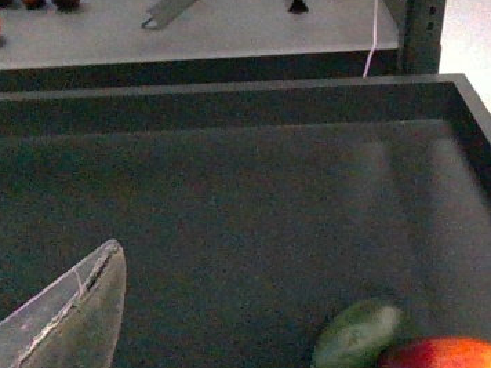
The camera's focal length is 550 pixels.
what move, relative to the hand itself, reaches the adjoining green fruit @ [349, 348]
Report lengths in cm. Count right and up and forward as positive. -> [3.1, -33.9, 25.9]
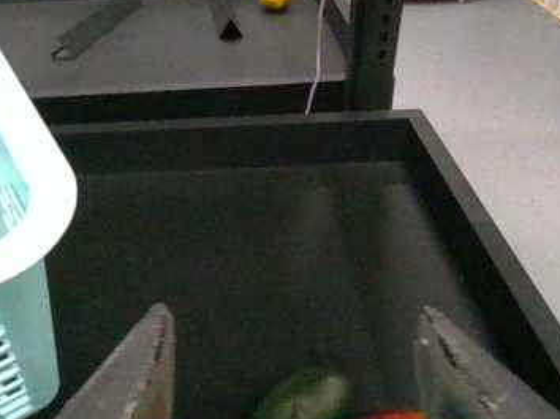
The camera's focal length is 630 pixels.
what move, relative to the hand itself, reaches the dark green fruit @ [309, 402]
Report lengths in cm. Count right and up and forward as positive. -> [4.6, -33.2, 27.7]
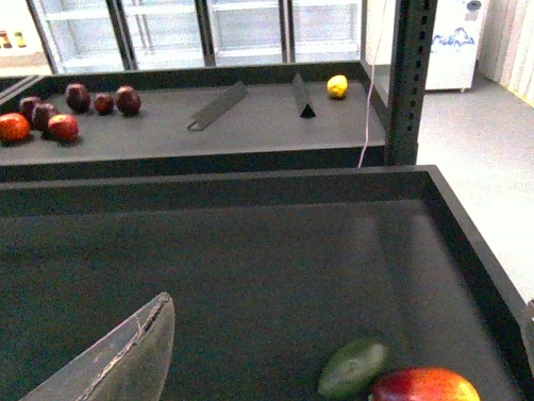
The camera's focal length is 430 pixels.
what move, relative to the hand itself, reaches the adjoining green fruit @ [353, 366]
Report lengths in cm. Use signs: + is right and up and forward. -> [3.9, -33.4, 26.8]
